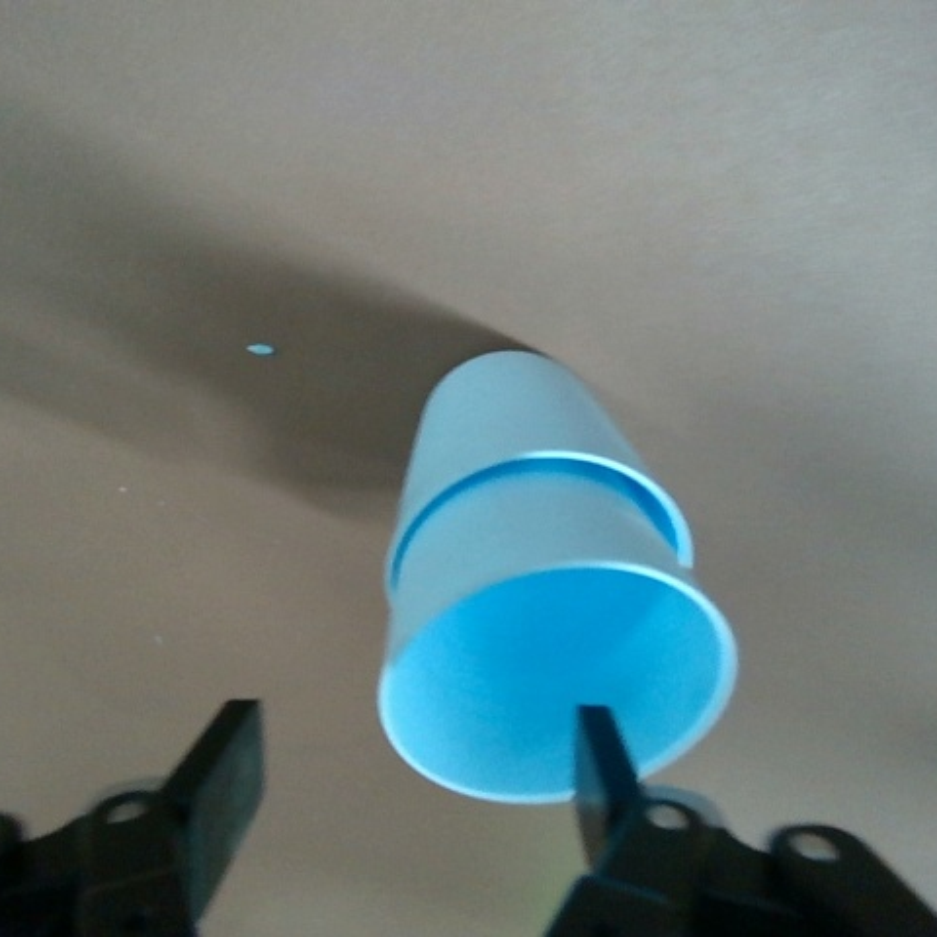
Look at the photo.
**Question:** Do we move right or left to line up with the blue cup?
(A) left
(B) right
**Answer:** B

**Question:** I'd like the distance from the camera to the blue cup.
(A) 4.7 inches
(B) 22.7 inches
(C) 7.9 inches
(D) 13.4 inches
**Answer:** C

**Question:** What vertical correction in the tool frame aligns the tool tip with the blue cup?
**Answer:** 0.8 inches up

